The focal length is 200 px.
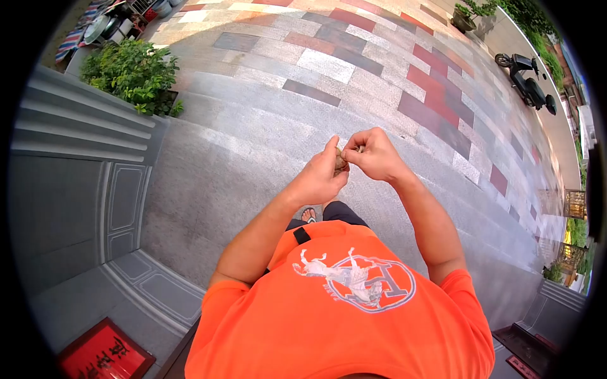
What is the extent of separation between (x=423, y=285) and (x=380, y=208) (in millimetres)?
1215

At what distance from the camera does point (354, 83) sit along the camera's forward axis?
176.2cm

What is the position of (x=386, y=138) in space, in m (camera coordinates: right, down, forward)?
(0.138, -0.094, 0.303)

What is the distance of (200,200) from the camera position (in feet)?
4.51

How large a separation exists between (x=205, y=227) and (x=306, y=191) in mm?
1376

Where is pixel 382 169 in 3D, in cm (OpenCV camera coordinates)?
(12.7, -3.9, 30.4)

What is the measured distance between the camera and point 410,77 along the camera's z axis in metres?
1.75

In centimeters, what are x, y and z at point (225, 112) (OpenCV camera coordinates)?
(-71.1, -71.0, 151.9)

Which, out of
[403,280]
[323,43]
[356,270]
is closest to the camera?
[403,280]

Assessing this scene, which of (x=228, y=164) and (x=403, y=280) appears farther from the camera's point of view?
(x=228, y=164)

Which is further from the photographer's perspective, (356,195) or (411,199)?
(356,195)

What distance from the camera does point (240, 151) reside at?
55.12 inches

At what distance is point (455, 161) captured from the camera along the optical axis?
5.859 feet

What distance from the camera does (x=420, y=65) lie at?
173.0cm

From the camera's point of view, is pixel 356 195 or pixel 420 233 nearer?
pixel 420 233

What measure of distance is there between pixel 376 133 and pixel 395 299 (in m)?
0.26

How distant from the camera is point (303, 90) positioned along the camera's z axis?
5.730 ft

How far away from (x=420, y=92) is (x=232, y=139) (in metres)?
2.07

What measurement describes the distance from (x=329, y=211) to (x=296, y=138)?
2.711ft

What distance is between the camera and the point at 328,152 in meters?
0.34

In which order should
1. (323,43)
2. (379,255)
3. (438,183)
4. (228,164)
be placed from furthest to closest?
(323,43)
(438,183)
(228,164)
(379,255)

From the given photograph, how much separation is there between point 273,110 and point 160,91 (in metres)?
1.21

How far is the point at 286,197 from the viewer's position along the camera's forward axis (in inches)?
12.68
